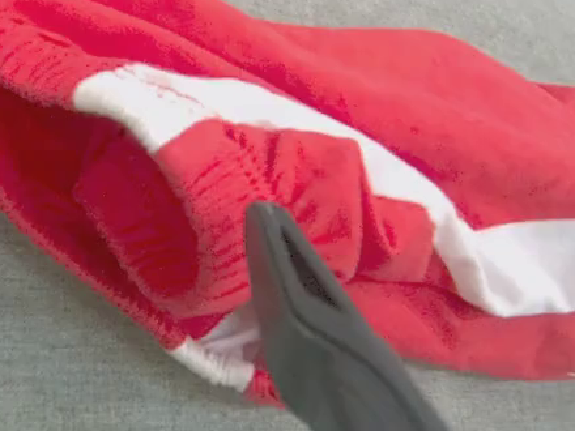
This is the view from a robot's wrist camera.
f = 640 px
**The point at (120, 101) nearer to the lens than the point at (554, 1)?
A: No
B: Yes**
B: Yes

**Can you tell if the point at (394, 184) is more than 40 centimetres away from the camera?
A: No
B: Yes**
A: No

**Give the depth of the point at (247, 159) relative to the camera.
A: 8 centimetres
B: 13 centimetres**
B: 13 centimetres

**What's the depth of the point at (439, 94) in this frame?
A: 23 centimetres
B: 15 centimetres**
A: 23 centimetres

